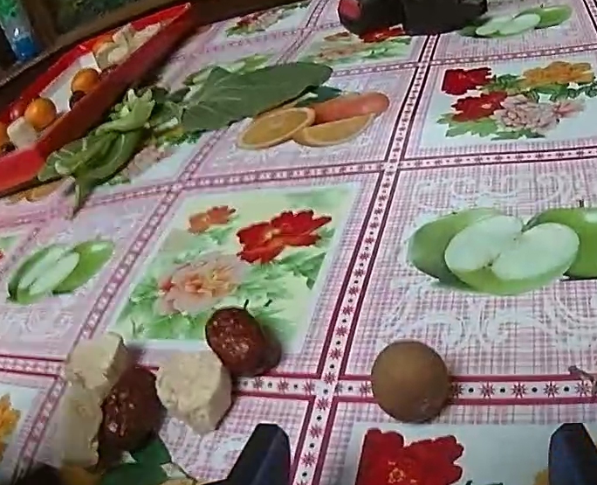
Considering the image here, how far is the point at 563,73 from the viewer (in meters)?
0.234

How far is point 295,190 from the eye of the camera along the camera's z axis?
0.224 meters

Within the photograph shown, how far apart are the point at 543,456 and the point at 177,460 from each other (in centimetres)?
9.7

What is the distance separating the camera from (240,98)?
1.036 ft

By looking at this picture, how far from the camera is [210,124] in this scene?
305 mm

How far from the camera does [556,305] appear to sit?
0.134 m

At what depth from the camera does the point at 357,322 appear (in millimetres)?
156

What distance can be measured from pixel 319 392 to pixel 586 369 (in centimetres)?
7.1

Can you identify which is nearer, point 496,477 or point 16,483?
point 496,477

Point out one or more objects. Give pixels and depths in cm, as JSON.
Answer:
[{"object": "brown round fruit", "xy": [410, 380], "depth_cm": 11.6}]

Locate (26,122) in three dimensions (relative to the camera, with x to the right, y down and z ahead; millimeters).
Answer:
(-239, -106, 416)

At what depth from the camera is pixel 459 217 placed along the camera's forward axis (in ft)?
0.582

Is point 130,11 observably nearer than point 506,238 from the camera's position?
No

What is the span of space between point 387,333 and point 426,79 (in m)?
0.170

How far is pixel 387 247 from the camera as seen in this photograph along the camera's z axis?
177 millimetres

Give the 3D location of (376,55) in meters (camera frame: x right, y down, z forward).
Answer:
(0.045, -0.117, 0.321)

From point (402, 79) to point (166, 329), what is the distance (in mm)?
181

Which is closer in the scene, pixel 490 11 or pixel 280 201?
pixel 280 201
